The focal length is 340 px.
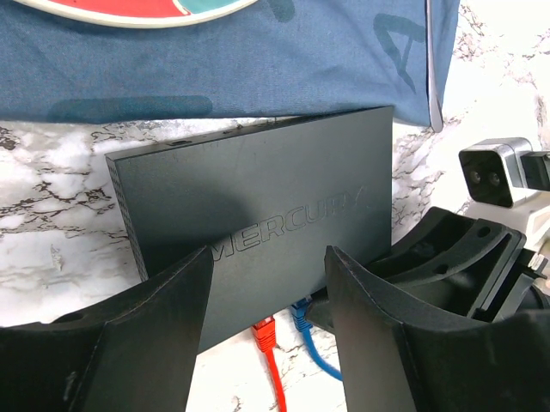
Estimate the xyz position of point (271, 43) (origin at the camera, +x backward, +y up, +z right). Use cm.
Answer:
(-15.9, 7.9, -0.2)

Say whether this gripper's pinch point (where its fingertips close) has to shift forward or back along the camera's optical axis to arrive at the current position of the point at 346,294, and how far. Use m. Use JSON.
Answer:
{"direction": "back", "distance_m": 0.052}

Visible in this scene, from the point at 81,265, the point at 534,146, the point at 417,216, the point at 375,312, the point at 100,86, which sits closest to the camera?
the point at 375,312

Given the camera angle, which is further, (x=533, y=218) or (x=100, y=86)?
(x=533, y=218)

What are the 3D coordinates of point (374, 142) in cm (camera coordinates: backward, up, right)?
(-19.9, 4.0, 5.8)

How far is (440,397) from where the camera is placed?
0.05 meters

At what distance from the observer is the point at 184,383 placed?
0.11 m

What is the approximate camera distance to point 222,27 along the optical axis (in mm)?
146

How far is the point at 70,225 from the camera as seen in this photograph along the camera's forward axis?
0.14m

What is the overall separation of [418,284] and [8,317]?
19.7 cm

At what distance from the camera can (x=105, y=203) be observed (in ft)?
0.48

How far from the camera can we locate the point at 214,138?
0.484 feet

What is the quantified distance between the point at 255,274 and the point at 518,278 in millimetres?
146

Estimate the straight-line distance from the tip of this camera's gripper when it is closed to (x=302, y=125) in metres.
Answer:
0.07

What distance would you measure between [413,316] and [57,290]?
0.14 metres

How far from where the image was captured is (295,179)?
0.562 ft

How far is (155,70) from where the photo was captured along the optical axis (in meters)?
0.14

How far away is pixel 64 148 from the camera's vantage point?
0.13 metres

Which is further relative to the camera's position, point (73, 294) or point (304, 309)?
point (304, 309)

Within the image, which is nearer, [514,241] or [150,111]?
[150,111]

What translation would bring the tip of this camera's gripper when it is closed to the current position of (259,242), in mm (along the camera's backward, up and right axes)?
(-18, 3, -3)

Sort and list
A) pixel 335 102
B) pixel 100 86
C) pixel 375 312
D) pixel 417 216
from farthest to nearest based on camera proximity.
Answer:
pixel 417 216 > pixel 335 102 > pixel 100 86 > pixel 375 312

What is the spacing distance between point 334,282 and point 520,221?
0.518 ft

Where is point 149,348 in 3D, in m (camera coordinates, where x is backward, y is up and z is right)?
(-0.083, -0.035, -0.032)

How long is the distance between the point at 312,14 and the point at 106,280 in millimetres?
163

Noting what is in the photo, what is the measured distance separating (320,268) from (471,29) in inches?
9.46

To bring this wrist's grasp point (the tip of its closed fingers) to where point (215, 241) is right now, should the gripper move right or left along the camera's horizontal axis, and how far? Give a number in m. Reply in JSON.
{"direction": "left", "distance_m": 0.022}
